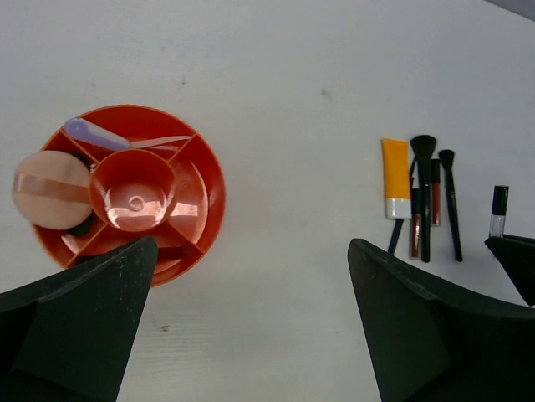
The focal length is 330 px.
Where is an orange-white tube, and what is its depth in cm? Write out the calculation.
Position in the image: (394, 148)
Endpoints: (394, 140), (397, 219)
Apparent size = √((397 − 394)² + (219 − 140)²) = 79 px
Physical size ≈ 11.5 cm
Distance from the camera = focal length × physical size ÷ apparent size = 330 × 11.5 ÷ 79 = 48.0 cm
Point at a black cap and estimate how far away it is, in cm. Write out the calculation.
Position in the image: (496, 211)
Endpoints: (498, 214), (501, 186)
Apparent size = √((501 − 498)² + (214 − 186)²) = 28 px
Physical size ≈ 3.3 cm
Distance from the camera = focal length × physical size ÷ apparent size = 330 × 3.3 ÷ 28 = 38.9 cm
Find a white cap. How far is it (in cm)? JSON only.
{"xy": [398, 207], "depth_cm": 44.7}
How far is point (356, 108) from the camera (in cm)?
46.2
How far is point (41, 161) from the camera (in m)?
0.225
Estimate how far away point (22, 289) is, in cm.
8.6
